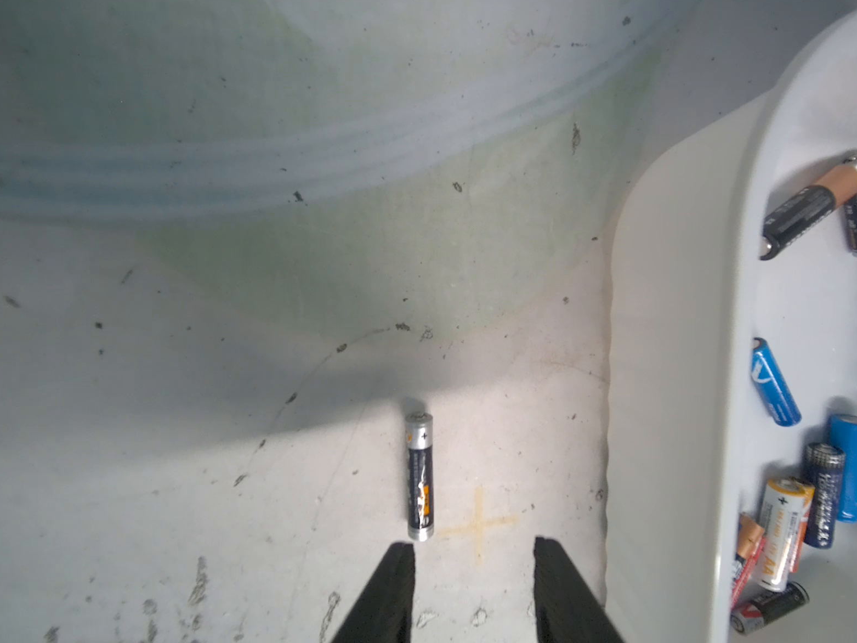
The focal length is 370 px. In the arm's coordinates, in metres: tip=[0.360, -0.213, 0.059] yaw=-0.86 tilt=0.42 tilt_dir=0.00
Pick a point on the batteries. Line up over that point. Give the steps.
Batteries: at (796, 507)
Where the gripper would land: (442, 456)
Offset right in the image ≈ 0.161 m
Offset up in the image ≈ -0.037 m
Image right, in the arm's axes = (cos(yaw), sin(yaw)) = (cos(-0.86), sin(-0.86)) = (0.652, -0.758)
Image up, in the arm's axes = (-sin(yaw), cos(yaw)) = (0.758, 0.652)
Move = offset right × image right + offset up × image up = 0.161 × (0.652, -0.758) + (-0.037) × (0.758, 0.652) = (0.077, -0.146) m
Goal = tip + move = (0.360, -0.213) + (0.077, -0.146) = (0.437, -0.359) m
Distance to move = √(0.077² + (-0.146)²) = 0.165 m
Lined up before the move (within 0.02 m)? 0.165 ≥ 0.02, so no
